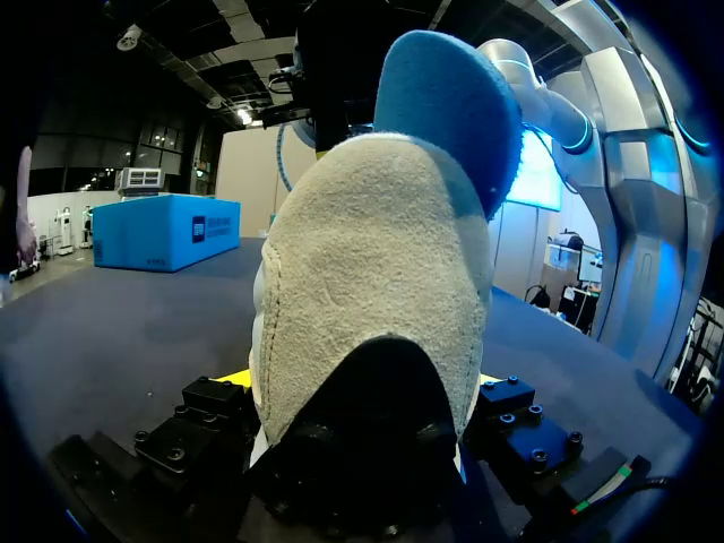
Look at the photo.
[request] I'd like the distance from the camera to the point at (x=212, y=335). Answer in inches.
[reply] ~7.0 inches
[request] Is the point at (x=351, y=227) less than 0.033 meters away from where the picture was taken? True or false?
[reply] False
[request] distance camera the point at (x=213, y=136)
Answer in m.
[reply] ~4.116 meters
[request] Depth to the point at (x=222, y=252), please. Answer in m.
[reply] ~0.550 meters
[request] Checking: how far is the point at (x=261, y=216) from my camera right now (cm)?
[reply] ~229.3 centimeters
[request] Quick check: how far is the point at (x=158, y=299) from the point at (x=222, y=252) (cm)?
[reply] ~35.5 centimeters
